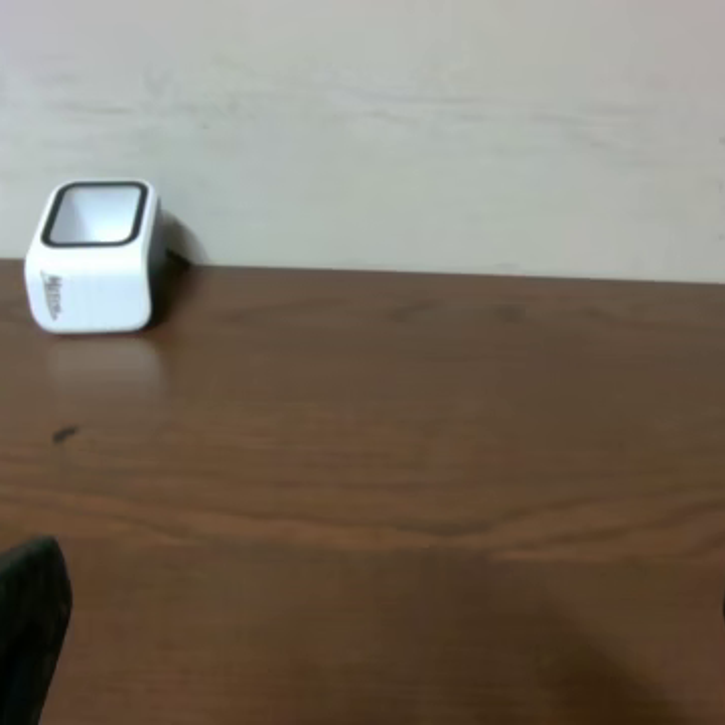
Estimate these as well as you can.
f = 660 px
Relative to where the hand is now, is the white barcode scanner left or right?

left

